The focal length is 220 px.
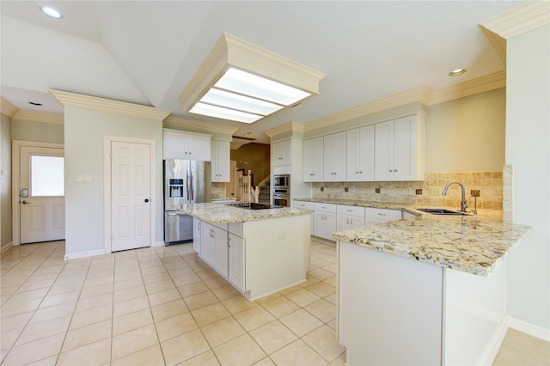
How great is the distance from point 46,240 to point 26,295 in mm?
2938

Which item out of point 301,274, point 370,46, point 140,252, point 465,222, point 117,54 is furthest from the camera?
point 140,252

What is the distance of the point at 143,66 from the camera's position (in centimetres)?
318

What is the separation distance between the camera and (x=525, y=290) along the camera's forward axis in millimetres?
1843

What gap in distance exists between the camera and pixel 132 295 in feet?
8.09

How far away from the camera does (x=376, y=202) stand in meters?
4.17

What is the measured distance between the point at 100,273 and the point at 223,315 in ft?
6.90

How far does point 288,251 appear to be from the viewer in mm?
2639

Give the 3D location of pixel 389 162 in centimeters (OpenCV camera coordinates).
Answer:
(192, -34, 374)

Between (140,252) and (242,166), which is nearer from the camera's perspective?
(140,252)

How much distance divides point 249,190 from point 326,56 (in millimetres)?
2313

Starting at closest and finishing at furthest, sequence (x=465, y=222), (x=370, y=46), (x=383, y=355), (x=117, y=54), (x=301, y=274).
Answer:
(x=383, y=355)
(x=465, y=222)
(x=370, y=46)
(x=301, y=274)
(x=117, y=54)

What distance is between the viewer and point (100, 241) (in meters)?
3.80

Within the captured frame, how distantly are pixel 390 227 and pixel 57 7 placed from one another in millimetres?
4254

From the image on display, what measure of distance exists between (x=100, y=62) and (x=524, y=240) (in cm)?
555

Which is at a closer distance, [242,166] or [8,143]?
[8,143]

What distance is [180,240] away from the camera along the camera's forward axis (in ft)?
14.6

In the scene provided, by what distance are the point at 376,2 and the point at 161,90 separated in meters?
3.11

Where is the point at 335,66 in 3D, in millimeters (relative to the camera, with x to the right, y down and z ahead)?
(725, -1393, 2674)

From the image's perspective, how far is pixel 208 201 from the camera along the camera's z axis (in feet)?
15.6

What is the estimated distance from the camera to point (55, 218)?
15.4 feet

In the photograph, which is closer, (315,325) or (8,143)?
(315,325)

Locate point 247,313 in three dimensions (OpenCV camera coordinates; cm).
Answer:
(-26, 124, 213)
